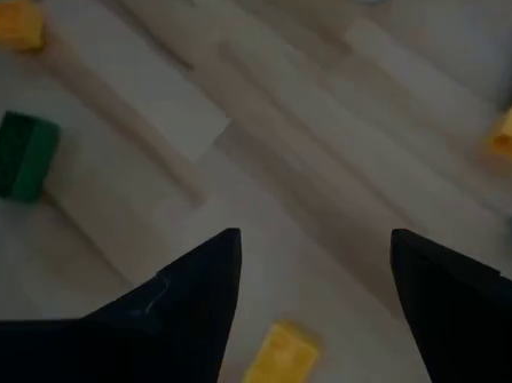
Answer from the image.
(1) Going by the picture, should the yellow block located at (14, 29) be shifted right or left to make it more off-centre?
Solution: left
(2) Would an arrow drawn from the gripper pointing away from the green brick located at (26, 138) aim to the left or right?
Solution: right
